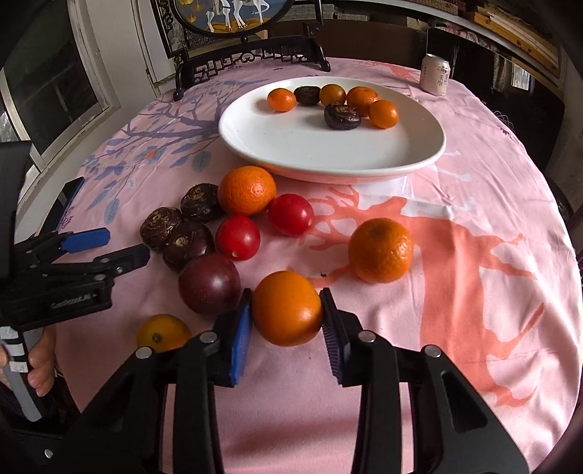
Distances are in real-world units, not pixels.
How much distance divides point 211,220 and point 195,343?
0.118 metres

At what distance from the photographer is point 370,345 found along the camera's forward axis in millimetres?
71

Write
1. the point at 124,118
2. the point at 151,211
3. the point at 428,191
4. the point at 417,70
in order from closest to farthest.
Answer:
the point at 428,191 → the point at 151,211 → the point at 417,70 → the point at 124,118

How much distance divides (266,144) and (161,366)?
0.220 meters

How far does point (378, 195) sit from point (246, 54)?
1.744 ft

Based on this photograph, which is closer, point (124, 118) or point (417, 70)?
point (417, 70)

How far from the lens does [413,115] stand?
222mm

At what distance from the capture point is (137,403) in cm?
4.0

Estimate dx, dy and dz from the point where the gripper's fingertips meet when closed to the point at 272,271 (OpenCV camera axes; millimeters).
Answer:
(-12, -14, 20)

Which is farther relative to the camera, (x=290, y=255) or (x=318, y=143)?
(x=318, y=143)

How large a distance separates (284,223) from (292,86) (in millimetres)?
254

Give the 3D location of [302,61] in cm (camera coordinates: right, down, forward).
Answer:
(3.6, -46.5, 45.4)

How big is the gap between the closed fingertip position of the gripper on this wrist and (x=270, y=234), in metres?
0.055

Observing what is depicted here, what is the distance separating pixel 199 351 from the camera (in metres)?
0.067

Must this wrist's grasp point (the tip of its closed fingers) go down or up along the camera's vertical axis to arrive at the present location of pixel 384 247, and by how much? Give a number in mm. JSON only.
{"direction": "up", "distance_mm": 32}

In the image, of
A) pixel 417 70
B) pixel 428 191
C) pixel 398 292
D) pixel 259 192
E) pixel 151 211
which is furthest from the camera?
pixel 417 70

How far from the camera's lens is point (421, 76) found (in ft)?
1.065

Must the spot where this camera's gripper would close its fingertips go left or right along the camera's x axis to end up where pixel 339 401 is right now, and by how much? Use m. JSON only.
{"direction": "right", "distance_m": 0.027}

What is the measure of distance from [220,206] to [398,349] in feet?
0.485

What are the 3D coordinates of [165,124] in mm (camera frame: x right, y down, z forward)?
(-230, -213, 335)

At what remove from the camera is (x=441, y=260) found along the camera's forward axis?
134 millimetres

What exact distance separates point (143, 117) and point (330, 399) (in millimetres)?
611

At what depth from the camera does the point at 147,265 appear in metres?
0.161

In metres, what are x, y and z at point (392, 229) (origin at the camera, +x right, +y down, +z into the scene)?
(0.058, -0.005, 0.116)

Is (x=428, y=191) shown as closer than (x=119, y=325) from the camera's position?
No

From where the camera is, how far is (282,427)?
0.089m

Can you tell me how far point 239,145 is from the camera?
0.674ft
